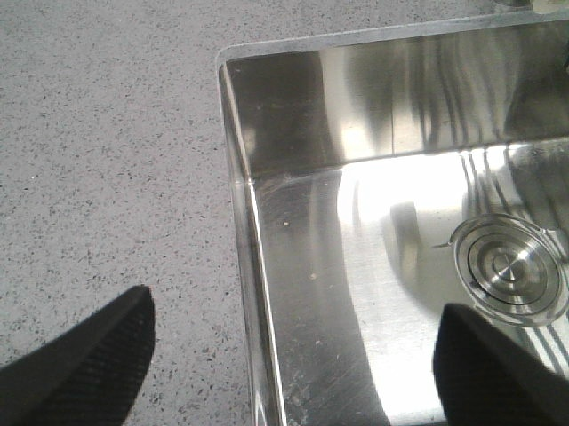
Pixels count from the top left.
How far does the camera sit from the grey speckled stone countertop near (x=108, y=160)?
12.6in
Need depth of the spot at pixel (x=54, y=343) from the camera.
3.3in
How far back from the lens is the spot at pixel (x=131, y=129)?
13.2in
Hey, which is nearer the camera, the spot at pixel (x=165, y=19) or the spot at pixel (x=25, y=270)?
the spot at pixel (x=25, y=270)
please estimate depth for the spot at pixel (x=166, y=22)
15.7in
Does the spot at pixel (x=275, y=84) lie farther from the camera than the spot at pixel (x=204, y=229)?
yes
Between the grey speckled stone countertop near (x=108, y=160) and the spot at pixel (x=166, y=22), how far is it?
6.1in
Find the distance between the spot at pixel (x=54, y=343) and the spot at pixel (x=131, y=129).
10.7in
